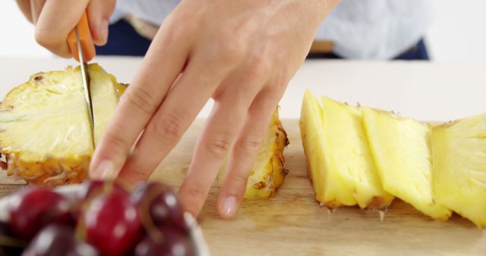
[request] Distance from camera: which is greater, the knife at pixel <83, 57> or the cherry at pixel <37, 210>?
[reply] the knife
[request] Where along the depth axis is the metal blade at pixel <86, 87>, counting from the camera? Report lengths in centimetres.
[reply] 55 cm.
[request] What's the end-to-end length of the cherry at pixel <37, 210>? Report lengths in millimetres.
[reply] About 25 mm, I think.
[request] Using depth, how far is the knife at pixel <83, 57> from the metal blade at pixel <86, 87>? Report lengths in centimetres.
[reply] Estimated: 3 cm.
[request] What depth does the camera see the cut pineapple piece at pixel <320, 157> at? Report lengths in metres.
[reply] It's 0.53 m away.
